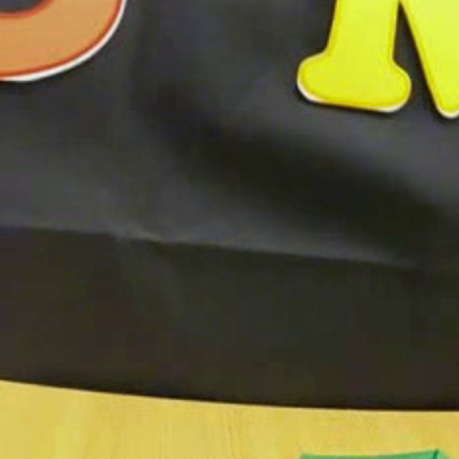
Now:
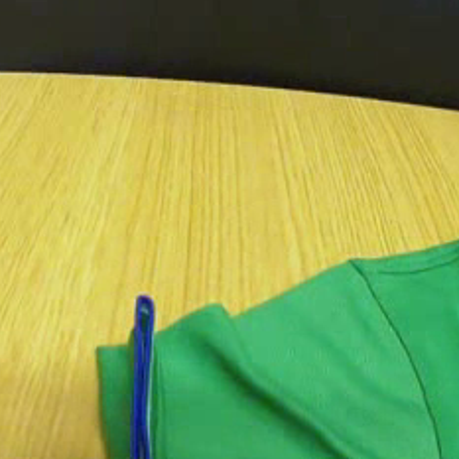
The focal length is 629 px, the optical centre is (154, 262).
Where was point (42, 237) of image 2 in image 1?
out of view
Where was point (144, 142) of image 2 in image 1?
[88, 431]
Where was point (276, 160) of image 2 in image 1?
[157, 442]
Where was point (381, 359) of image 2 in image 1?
out of view
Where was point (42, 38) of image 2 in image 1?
[30, 360]
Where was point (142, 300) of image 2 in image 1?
out of view
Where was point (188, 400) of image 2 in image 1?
out of view
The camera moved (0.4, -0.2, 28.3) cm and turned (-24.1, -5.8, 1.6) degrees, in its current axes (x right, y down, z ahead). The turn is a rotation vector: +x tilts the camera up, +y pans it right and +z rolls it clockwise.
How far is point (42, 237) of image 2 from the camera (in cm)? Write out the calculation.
In image 1: out of view, so can't triangulate
Depth by eye ≈ 23.5 cm
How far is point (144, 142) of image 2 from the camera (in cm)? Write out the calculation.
In image 1: (88, 431)
Lens distortion: too large to triangulate
Depth by eye ≈ 29.8 cm
